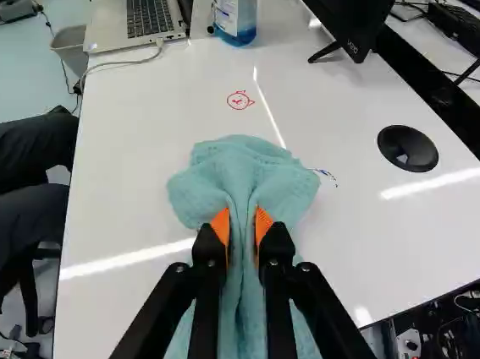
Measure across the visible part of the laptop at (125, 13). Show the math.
Physical size ≈ 25.2 cm
Edge pixels: (90, 20), (192, 2)
Size in the image = √((192 − 90)² + (20 − 2)²) = 104 px
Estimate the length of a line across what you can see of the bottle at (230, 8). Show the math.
Physical size ≈ 8.8 cm
Edge pixels: (213, 8), (256, 8)
Size in the image = 256 − 213 = 43 px
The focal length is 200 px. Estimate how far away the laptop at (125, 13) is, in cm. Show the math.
Distance from the camera = focal length × physical size / size in the image = 200 × 25.2 / 104 = 48.5 cm
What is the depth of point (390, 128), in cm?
32.8
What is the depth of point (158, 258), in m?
0.240
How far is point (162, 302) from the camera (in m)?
0.103
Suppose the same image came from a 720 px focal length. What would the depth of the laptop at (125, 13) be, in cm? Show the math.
Distance from the camera = focal length × physical size / size in the image = 720 × 25.2 / 104 = 174.5 cm
